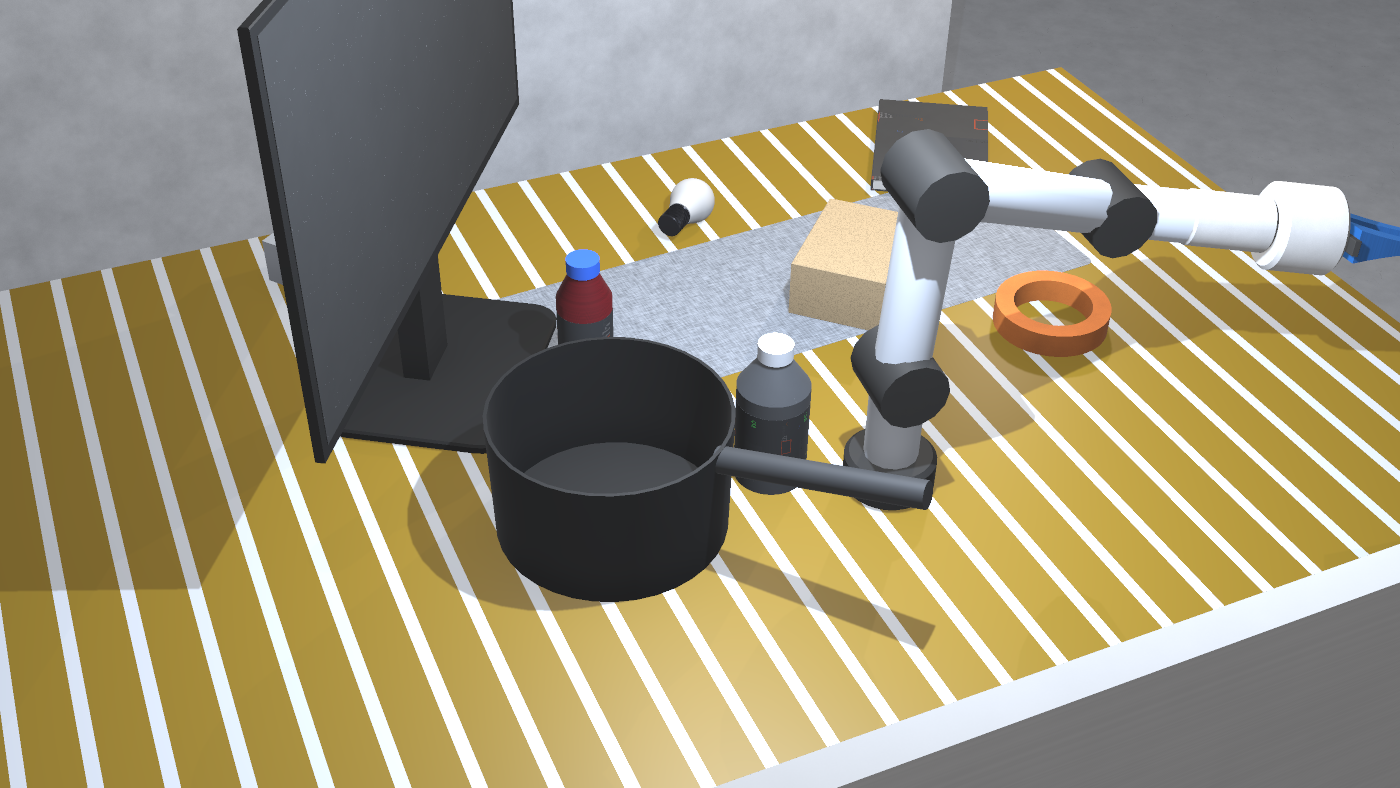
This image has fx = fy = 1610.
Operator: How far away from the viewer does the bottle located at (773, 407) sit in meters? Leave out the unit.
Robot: 1.31
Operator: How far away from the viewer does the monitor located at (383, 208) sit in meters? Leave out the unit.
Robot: 1.26
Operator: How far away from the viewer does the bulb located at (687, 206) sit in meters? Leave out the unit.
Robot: 1.67
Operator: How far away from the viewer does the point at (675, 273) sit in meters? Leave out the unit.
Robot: 1.63
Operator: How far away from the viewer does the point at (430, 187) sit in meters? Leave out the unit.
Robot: 1.38
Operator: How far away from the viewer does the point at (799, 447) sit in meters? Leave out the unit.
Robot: 1.35
